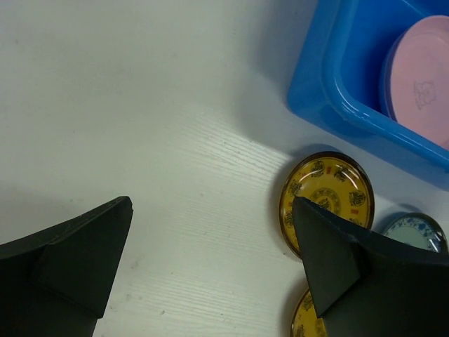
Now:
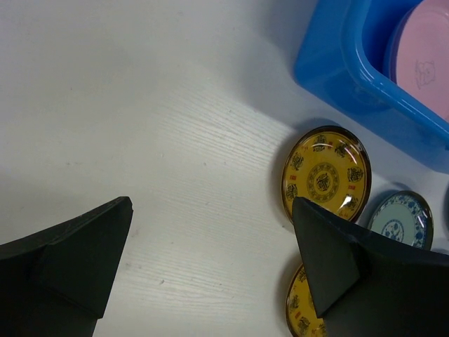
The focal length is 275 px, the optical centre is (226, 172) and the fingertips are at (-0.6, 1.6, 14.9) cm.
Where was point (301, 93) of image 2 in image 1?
[296, 121]
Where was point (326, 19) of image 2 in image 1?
[312, 53]
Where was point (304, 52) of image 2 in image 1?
[295, 83]
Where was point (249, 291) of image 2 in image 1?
[252, 320]
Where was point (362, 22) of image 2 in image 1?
[340, 59]
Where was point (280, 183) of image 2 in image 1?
[278, 210]
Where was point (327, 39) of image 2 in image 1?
[313, 73]
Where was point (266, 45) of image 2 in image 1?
[259, 79]
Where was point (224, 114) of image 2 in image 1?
[219, 146]
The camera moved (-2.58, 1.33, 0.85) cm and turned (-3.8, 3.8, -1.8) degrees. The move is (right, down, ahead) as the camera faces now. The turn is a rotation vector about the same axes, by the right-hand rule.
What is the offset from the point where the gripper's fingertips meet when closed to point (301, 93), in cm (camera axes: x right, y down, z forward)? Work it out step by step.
Same point in image 1: (296, 121)
Lens distortion: small
With the camera's turn undone = (296, 121) rotated by (3.8, -3.8, 1.8) degrees = (280, 105)
Parallax in x = 280 - 301 = -21 px
Pixels from centre = 280 - 226 = 54 px
Depth = (focal length * move right - pixels from centre * move ahead) / parallax = (275 * (-2.58) - 54 * 0.85) / (-21) = (-709.5 - 45.9) / (-21) = -755.4 / (-21) = 36.0 cm
Right of the camera = (x - centre x) * depth / focal length = (301 - 226) * 36.0 / 275 = 9.8 cm
Down from the camera = (y - centre y) * depth / focal length = (93 - 172) * 36.0 / 275 = -10.3 cm
From the fingertips = (right, down, depth) - fingertips = (9.8, -10.3, 36.0) - (-0.6, 1.6, 14.9) = (10.4, -11.9, 21.1) cm
Would the fingertips close on that exact spot? no
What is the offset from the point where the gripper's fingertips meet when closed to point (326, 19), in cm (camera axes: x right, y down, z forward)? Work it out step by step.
Same point in image 1: (312, 53)
Lens distortion: small
With the camera's turn undone = (312, 53) rotated by (3.8, -3.8, 1.8) degrees = (299, 36)
Parallax in x = 299 - 326 = -27 px
Pixels from centre = 299 - 226 = 73 px
Depth = (focal length * move right - pixels from centre * move ahead) / parallax = (275 * (-2.58) - 73 * 0.85) / (-27) = (-709.5 - 62.05) / (-27) = -771.55 / (-27) = 28.6 cm
Right of the camera ~ 10.6 cm
Down from the camera ~ -16.1 cm
From the fingertips = (right, down, depth) - fingertips = (10.6, -16.1, 28.6) - (-0.6, 1.6, 14.9) = (11.2, -17.7, 13.7) cm
Would the fingertips close on that exact spot? no
